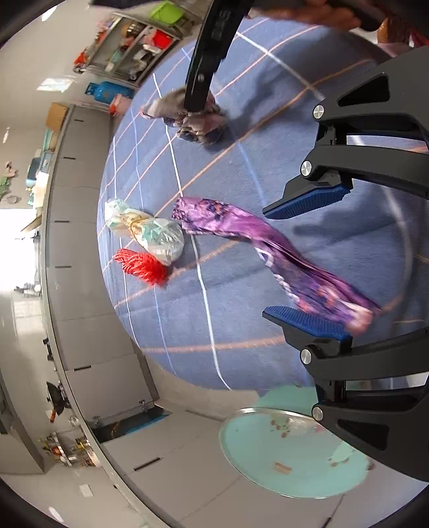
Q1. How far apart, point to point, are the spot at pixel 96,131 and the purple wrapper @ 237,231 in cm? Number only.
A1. 294

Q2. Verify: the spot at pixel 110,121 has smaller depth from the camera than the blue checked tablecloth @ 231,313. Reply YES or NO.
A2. NO

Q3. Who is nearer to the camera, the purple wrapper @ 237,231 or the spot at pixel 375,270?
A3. spot at pixel 375,270

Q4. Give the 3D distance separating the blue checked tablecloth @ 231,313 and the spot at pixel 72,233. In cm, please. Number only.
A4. 184

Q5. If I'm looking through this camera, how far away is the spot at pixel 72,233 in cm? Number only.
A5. 146

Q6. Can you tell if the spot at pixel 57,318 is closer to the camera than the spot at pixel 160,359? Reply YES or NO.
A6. NO

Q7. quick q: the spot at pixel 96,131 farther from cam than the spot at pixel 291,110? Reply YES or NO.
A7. YES

